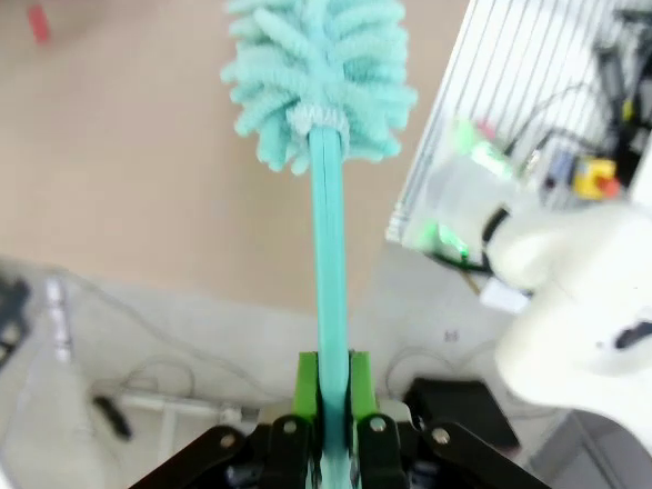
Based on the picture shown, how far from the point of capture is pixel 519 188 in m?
0.572

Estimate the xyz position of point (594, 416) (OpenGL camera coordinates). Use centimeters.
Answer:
(197.6, -123.4, -229.7)

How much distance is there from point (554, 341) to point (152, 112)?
50.9cm

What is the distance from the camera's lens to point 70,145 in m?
0.413

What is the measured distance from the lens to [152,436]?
191.4cm

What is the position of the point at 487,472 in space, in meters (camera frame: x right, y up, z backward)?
(0.040, -0.056, -0.083)

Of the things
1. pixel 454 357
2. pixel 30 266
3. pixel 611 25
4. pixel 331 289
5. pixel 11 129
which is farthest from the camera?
pixel 454 357

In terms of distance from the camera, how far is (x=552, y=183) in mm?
704

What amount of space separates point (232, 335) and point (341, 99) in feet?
5.416

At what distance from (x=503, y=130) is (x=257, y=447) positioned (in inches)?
26.84

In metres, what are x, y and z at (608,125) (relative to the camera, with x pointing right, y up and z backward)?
(0.579, 0.252, -0.662)

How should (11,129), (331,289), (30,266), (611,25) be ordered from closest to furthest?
1. (331,289)
2. (11,129)
3. (611,25)
4. (30,266)

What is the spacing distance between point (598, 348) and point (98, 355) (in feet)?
6.244

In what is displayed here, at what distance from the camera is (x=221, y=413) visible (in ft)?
5.962

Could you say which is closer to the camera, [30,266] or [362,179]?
[362,179]

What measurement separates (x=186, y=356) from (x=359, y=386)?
1754 mm

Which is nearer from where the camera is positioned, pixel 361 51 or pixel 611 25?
pixel 361 51

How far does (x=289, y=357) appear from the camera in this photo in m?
1.766

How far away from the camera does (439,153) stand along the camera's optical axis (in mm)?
646

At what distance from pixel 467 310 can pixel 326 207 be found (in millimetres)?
1828

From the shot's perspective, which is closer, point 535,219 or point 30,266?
point 535,219

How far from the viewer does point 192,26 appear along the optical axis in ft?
1.247

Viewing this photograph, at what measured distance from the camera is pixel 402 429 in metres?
0.106
